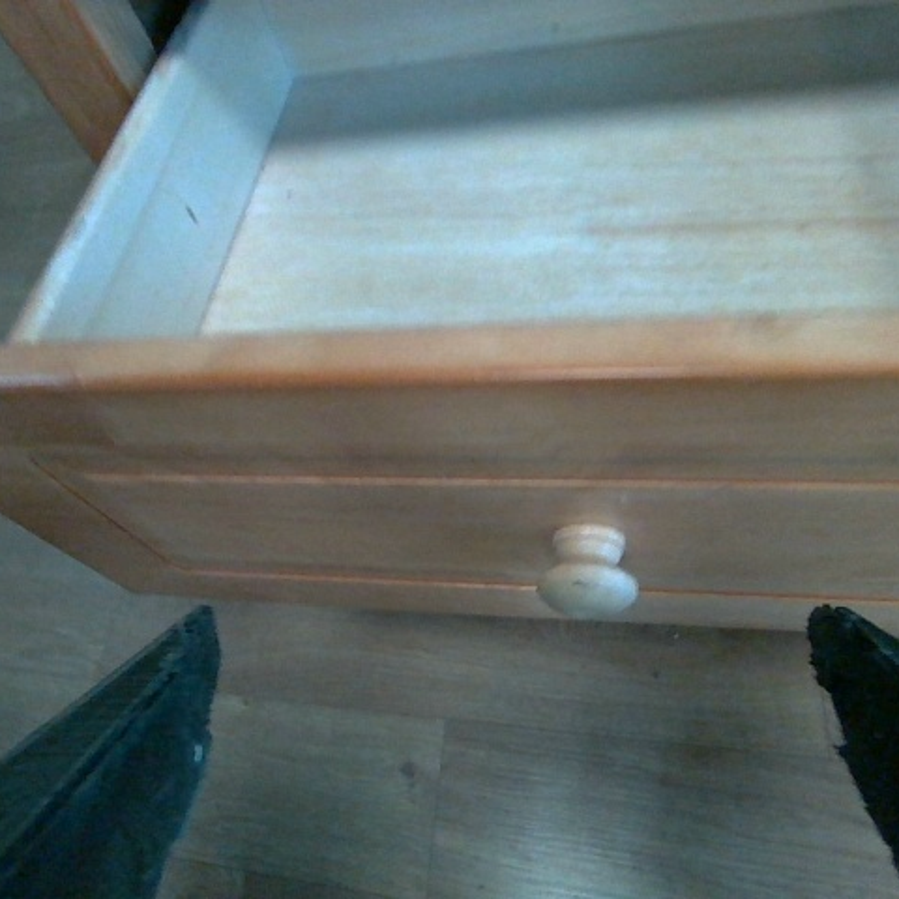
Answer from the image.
The distance separating the round knob at (589, 574) from the fingertips is 0.082 m.
